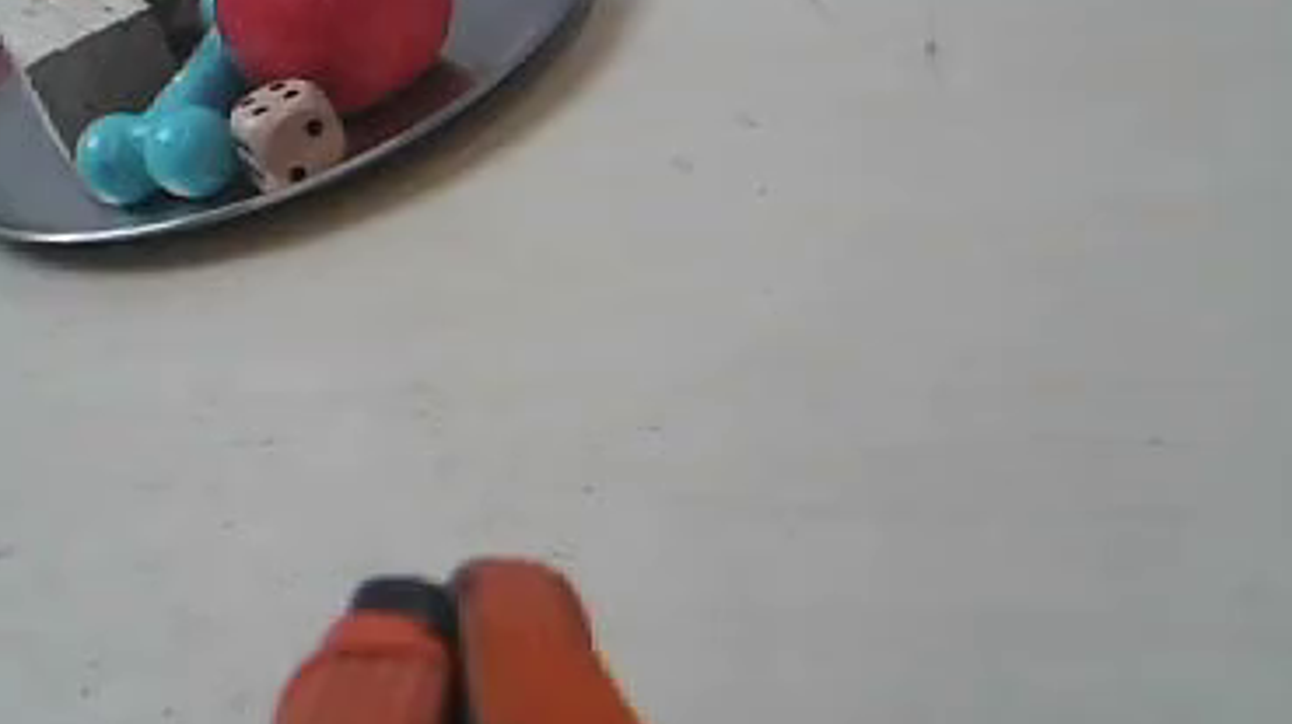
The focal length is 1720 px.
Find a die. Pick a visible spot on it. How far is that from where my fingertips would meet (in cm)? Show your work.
Where the fingertips would meet: pixel (457, 699), depth ≈ 12.0 cm
Die: pixel (285, 124), depth ≈ 53.9 cm
Forward = object depth - fingertip depth = 53.9 - 12.0 = 41.9 cm
Right of the fingertips ≈ -5.6 cm
Down from the fingertips ≈ -6.9 cm
Distance = sqrt(forward^2 + right^2 + down^2) = sqrt(41.9^2 + (-5.6)^2 + (-6.9)^2) = 42.8 cm
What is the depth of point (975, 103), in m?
0.481
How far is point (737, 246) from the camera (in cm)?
46.1
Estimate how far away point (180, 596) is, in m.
0.415
